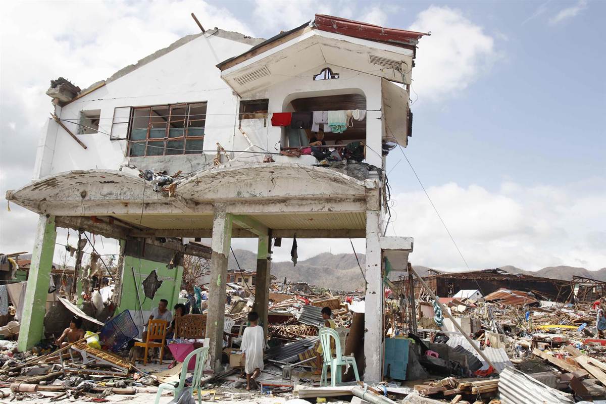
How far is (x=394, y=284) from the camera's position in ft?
48.8

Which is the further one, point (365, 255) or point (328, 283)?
point (328, 283)

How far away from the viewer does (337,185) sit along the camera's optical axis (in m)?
9.24

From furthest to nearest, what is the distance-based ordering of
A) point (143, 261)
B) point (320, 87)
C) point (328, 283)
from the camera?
1. point (328, 283)
2. point (143, 261)
3. point (320, 87)

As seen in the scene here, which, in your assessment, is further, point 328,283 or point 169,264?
point 328,283

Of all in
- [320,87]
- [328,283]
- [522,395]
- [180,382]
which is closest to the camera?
[180,382]

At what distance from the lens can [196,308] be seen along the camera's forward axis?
16.2m

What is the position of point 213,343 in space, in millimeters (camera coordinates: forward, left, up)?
(9602, 2009, -3181)

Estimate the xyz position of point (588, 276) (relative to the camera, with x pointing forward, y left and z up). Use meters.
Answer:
(78.31, -52.41, -13.69)

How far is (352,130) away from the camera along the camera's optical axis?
13.0 metres

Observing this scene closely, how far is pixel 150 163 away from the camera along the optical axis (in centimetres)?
1140

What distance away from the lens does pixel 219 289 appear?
9977 millimetres

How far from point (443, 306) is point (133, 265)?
35.2ft

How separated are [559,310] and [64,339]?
1157 inches

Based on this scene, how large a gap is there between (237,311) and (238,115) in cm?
1380

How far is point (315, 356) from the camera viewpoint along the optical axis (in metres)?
10.8

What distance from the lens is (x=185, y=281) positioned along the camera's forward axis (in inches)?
1046

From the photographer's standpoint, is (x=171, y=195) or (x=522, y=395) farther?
(x=171, y=195)

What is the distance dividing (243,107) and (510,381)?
8379 millimetres

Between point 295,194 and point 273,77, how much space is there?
3.24 m

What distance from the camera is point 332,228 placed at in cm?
1315

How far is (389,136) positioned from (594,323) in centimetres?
1880

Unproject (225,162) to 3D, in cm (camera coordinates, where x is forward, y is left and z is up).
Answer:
(1067, 194, 98)
